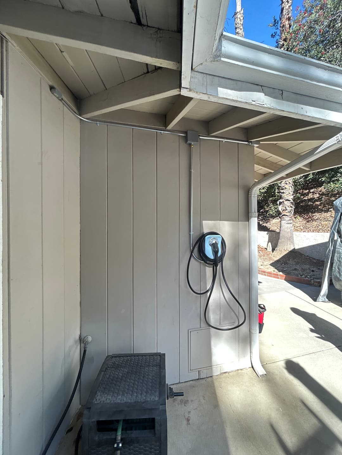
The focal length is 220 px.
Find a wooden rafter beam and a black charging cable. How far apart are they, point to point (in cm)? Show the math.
Wooden rafter beam: at (132, 92), depth ≈ 150.1 cm
Black charging cable: at (214, 272), depth ≈ 202.1 cm
Gap in the image plane ≈ 150.4 cm
Depth gap = 202.1 - 150.1 = 52.0 cm
Total distance = √(gap in the image plane² + depth gap²) = √(150.4² + 52.0²) = 159.1 cm
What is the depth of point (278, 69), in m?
1.224
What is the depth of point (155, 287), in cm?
197.7
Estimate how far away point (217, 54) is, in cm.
111.7
